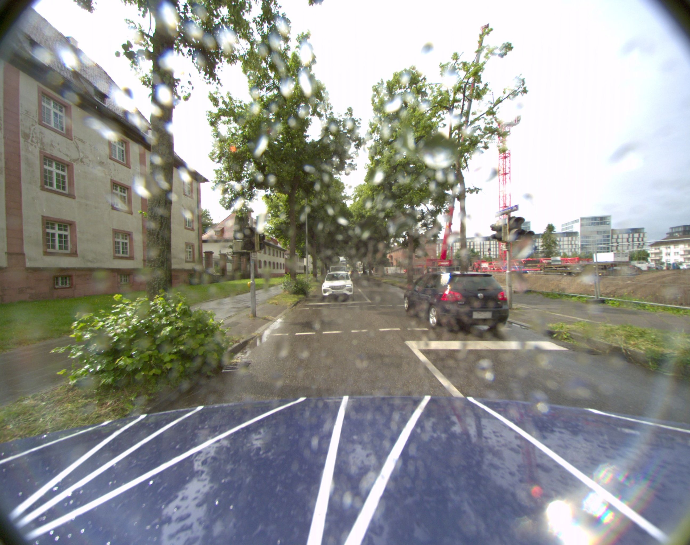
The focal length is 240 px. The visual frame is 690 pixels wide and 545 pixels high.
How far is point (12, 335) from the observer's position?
566cm

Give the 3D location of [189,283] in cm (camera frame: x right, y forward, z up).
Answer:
(-1559, 2409, -78)

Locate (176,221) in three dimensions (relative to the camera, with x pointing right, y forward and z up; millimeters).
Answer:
(-15723, 22358, 4988)

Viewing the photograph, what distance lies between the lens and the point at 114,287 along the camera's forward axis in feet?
53.0

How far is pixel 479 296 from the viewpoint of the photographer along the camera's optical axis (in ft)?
15.4

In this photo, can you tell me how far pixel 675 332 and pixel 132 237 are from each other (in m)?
26.1

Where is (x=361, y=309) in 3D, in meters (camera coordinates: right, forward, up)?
(0.62, 10.14, -1.44)

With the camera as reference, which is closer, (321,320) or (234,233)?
(321,320)

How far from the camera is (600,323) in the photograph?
20.6ft

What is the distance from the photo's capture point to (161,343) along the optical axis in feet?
9.97

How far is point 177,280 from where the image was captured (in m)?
22.4

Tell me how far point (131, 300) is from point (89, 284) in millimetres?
6201

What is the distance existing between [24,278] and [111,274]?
4.37 meters

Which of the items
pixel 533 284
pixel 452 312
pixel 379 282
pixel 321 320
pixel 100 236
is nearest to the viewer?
pixel 452 312

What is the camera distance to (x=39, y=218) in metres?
12.2

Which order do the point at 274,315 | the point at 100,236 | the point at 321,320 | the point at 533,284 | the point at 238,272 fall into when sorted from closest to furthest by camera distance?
the point at 321,320
the point at 274,315
the point at 100,236
the point at 238,272
the point at 533,284

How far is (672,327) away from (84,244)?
24.8 meters

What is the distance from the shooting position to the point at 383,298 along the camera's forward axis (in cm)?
1345

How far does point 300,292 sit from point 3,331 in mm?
10293

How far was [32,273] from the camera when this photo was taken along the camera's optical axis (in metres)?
11.9

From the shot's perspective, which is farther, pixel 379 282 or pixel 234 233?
pixel 234 233

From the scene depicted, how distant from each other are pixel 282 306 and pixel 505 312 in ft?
28.6

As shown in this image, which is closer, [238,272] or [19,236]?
[19,236]
